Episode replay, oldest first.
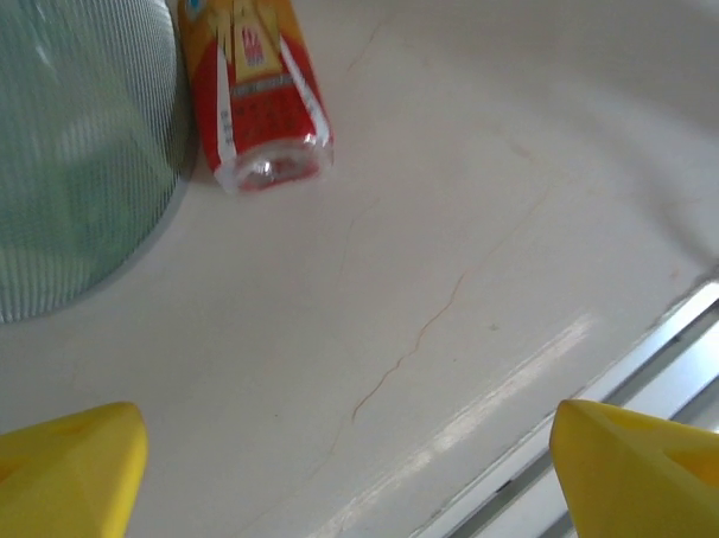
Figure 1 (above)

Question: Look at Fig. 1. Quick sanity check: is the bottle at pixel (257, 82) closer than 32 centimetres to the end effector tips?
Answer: yes

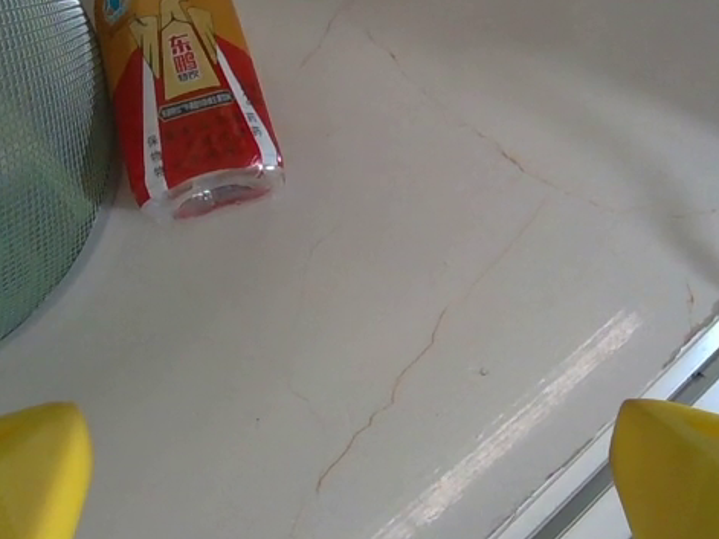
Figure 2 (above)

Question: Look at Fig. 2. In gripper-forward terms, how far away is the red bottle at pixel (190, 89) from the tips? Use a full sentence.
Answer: Moving straight along its axis, the tool tip reaches the level of the red bottle at pixel (190, 89) after 15.0 centimetres.

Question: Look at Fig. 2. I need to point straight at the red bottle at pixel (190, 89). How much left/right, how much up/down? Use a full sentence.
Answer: In the wrist camera view, aligning the jaws with the red bottle at pixel (190, 89) takes a move of 5.8 centimetres to the left and 1.6 centimetres up.

